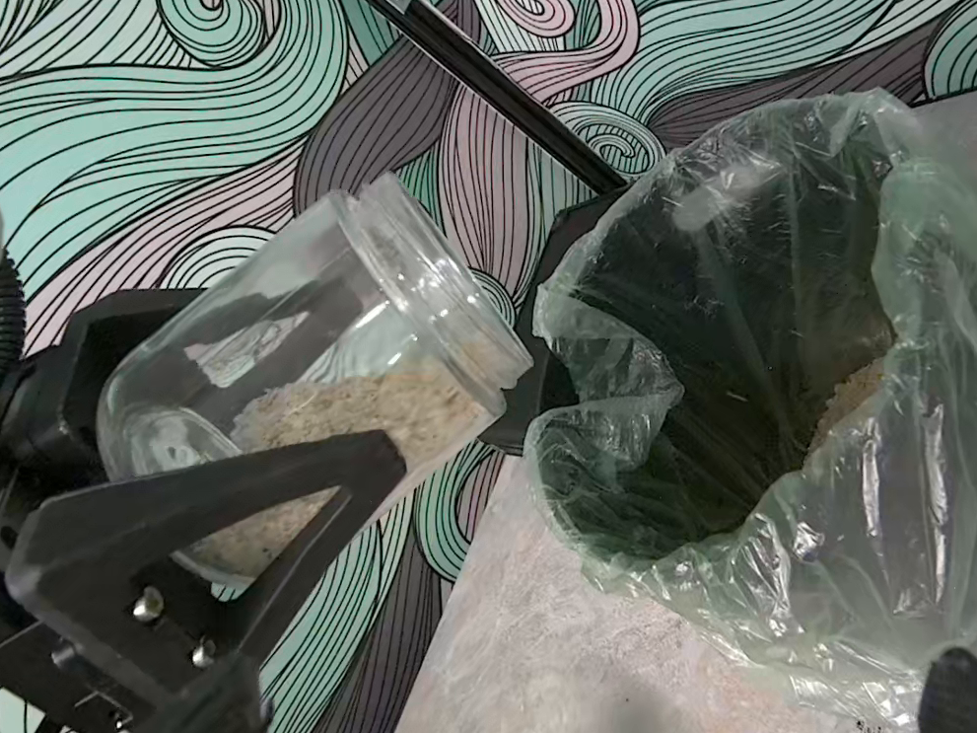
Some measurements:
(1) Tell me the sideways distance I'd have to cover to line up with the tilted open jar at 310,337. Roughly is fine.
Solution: Close to 7 cm to the left.
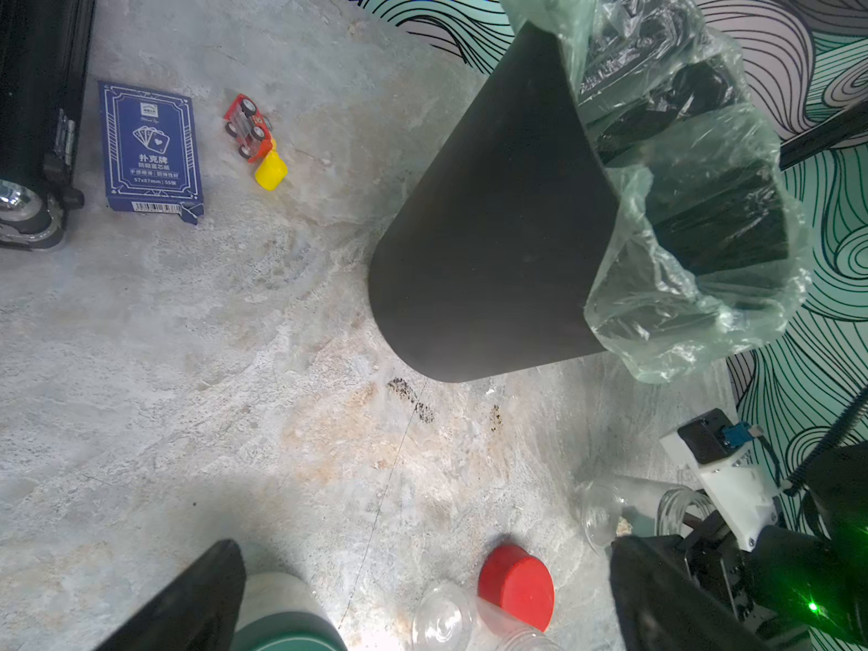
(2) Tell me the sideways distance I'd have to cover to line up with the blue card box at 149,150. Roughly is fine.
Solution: Close to 21 cm to the left.
